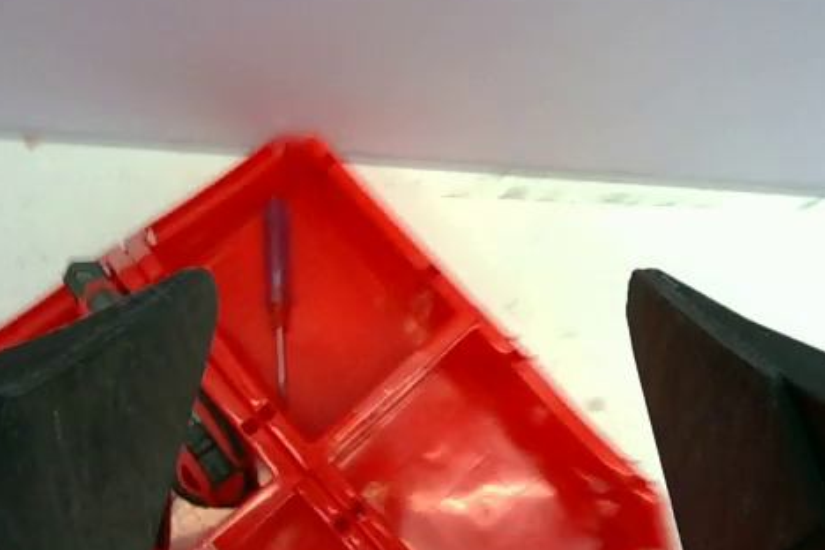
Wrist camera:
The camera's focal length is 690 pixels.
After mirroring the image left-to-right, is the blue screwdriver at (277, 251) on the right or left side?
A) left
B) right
B)

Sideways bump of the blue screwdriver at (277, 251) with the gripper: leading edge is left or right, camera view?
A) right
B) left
B)

